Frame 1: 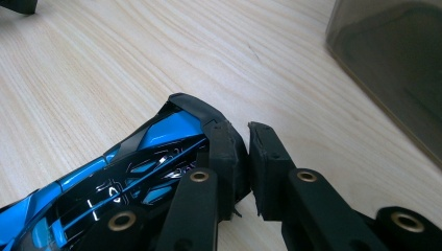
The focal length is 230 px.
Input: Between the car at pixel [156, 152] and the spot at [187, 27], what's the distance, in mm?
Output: Approx. 141 millimeters.
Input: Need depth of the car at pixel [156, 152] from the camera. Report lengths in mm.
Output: Approx. 106 millimeters.
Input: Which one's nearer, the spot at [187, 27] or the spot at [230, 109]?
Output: The spot at [230, 109].
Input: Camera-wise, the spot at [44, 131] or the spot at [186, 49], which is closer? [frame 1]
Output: The spot at [44, 131].
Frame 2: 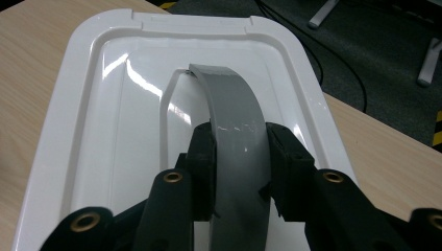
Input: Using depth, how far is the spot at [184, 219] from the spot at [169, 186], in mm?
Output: Approx. 14 millimeters.
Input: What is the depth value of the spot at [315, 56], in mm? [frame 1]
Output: Approx. 182 millimeters.
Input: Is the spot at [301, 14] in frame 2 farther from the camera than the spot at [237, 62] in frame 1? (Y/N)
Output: Y.
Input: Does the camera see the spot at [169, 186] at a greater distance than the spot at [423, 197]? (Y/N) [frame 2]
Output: N.
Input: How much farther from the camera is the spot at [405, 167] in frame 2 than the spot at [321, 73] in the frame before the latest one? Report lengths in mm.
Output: 168 millimeters.
